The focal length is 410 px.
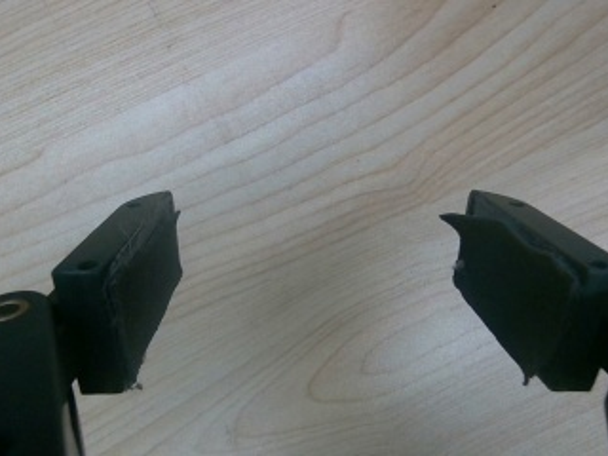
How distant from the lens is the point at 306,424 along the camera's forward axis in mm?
149

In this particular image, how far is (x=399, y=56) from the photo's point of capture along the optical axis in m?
0.17

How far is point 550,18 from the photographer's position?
0.17 metres

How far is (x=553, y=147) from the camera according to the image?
163 millimetres

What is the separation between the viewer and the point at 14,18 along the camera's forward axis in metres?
0.17

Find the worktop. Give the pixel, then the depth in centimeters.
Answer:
(287, 124), 16.4 centimeters

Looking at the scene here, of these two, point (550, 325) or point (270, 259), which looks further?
point (270, 259)

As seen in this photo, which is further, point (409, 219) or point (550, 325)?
point (409, 219)

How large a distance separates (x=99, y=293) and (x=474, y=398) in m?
0.14

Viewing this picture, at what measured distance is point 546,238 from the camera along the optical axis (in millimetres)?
80

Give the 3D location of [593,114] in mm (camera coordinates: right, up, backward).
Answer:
(114, 44, -164)

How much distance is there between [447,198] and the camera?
6.30 inches

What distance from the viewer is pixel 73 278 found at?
0.228 feet

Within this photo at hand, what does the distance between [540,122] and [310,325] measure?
4.71 inches

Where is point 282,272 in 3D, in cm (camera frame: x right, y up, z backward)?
(-0.8, -1.7, -15.6)

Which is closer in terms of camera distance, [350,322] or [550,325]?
[550,325]

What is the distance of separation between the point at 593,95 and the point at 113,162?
19.2 centimetres
